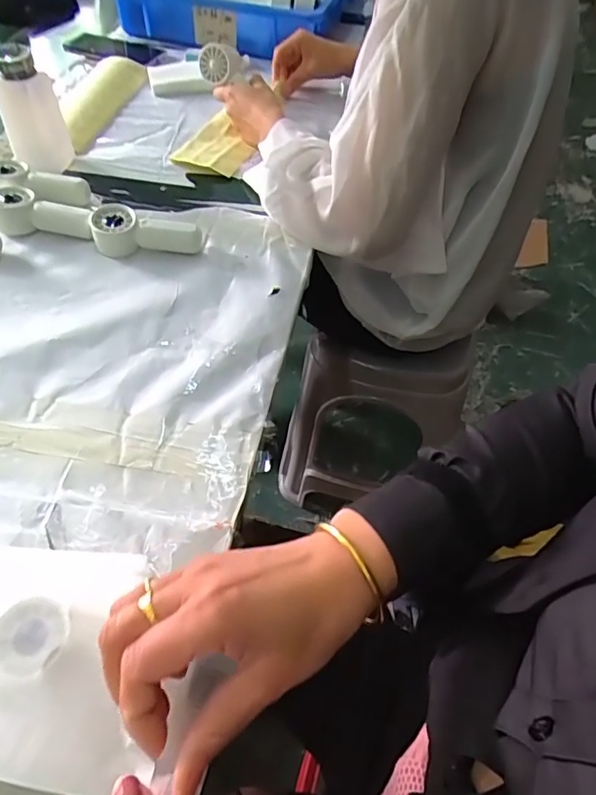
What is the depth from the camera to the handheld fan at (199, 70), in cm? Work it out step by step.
Opposite edges: (153, 94), (247, 57)
Actual size across the line of sight ≈ 14.4 cm
Size in the image = √((247 - 153)² + (94 - 57)²) = 101 px
Focal length ≈ 520 px
Distance = focal length · actual size / size in the image = 520 · 14.4 / 101 = 74.1 cm
